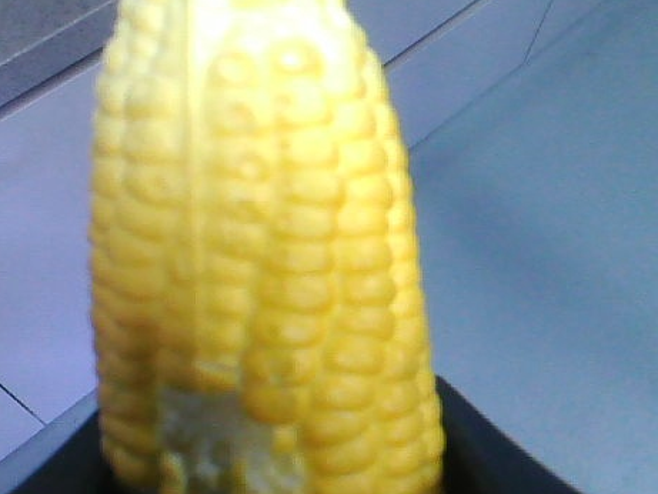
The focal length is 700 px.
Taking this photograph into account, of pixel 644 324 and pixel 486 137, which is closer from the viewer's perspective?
pixel 644 324

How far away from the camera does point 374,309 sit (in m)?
0.087

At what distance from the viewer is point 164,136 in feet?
0.266

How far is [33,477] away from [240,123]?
0.053 m

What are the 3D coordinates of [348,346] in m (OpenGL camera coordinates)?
(0.002, -0.012, -0.085)

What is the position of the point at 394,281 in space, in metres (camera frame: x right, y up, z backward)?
(0.008, -0.004, -0.090)

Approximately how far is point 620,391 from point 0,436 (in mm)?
1060

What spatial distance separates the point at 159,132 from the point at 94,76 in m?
0.615

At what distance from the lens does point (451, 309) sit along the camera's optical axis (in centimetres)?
140.2

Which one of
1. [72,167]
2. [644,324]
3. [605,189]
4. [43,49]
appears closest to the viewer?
[43,49]

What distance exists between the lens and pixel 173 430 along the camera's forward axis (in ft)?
0.277

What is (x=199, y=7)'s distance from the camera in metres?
0.082

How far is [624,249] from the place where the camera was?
1.475 metres

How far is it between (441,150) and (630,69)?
0.491 meters

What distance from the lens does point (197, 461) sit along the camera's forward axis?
0.276ft

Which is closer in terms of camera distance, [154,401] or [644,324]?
[154,401]

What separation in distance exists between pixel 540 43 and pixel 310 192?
158.4 cm

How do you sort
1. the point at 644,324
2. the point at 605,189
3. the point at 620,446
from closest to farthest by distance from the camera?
the point at 620,446, the point at 644,324, the point at 605,189

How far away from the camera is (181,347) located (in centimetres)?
8.2

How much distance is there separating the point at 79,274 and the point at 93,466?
830mm

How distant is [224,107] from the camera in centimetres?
8.0

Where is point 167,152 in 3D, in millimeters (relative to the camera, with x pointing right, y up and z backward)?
(-19, 11, -81)

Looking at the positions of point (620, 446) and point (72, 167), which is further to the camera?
point (620, 446)
